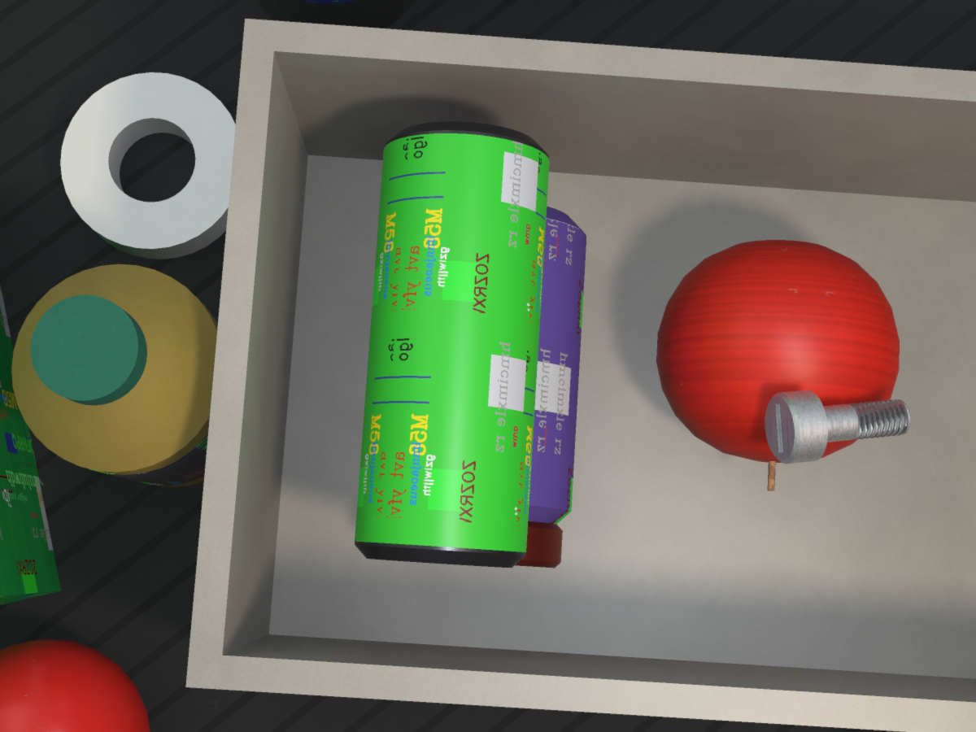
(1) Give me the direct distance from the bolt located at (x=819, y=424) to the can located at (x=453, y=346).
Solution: 0.118 m
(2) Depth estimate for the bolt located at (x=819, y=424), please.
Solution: 0.461 m
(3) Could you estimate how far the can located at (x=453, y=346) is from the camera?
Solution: 0.439 m
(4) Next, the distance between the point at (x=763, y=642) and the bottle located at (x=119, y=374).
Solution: 0.264 m
